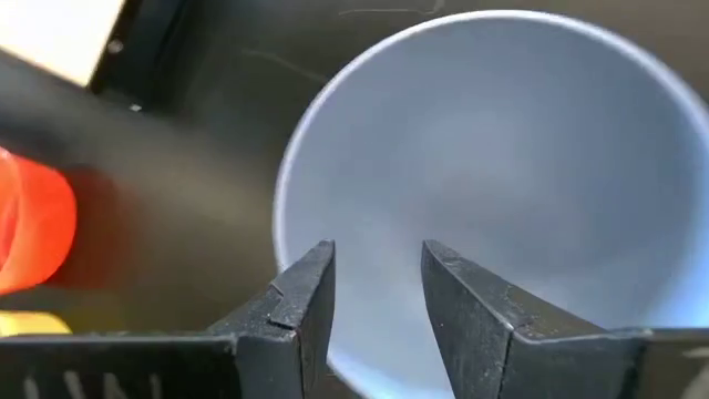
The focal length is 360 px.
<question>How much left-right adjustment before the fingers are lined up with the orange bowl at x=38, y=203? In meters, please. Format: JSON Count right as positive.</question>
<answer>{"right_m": -0.240}</answer>
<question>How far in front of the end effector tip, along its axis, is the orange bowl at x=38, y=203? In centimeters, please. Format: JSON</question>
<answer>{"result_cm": 14.7}</answer>
